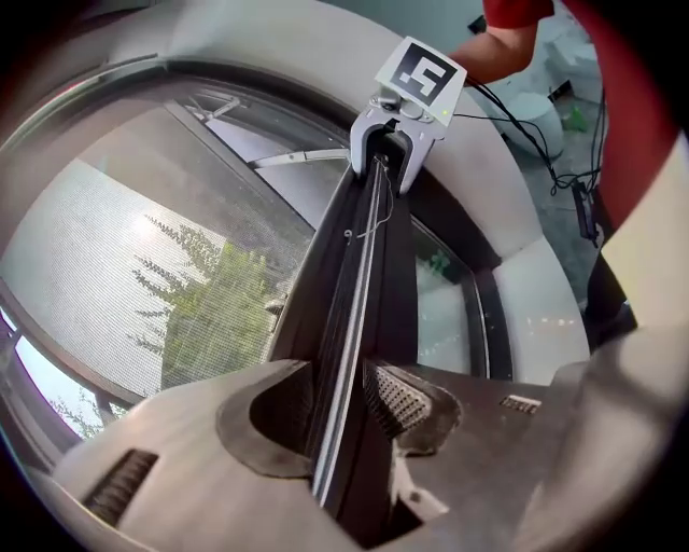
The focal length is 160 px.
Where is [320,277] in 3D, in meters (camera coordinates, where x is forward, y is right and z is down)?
(0.119, -0.017, 0.001)

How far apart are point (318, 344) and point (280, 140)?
530 millimetres

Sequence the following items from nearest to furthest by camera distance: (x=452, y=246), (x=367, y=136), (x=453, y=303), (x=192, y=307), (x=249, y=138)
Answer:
1. (x=367, y=136)
2. (x=192, y=307)
3. (x=249, y=138)
4. (x=452, y=246)
5. (x=453, y=303)

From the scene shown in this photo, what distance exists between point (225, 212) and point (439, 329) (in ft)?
3.179

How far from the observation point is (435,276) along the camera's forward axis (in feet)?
2.257

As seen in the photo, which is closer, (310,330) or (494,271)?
(310,330)

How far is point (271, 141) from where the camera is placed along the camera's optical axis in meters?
0.369

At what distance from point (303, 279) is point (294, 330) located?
36 millimetres

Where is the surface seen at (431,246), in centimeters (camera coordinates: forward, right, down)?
(59.3, 35.0, -11.9)

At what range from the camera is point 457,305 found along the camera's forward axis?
2.257 feet

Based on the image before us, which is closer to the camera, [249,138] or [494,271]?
[249,138]

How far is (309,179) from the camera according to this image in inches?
18.10

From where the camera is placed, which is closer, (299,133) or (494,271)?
(299,133)

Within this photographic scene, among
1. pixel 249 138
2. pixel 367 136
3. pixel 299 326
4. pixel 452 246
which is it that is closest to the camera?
pixel 299 326

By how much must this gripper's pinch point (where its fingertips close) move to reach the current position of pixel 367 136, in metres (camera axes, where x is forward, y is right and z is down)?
(0.069, 0.026, -0.243)

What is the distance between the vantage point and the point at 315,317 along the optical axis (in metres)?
0.108

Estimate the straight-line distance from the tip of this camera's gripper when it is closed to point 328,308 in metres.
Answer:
0.035

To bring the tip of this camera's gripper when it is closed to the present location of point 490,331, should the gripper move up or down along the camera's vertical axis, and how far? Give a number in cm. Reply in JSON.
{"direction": "down", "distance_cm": 16.3}

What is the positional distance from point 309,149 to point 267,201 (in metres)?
0.221

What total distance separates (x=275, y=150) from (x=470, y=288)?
0.901 metres

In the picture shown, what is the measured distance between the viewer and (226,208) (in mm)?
389

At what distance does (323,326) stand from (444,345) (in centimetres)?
81.9

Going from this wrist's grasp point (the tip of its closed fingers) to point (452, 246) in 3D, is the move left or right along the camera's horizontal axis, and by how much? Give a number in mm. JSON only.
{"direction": "right", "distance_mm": 436}

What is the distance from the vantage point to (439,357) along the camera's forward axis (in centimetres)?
65.8

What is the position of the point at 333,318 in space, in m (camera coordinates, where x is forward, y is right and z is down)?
(0.110, -0.007, 0.029)

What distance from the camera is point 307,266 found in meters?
0.119

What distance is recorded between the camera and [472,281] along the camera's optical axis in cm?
61.3
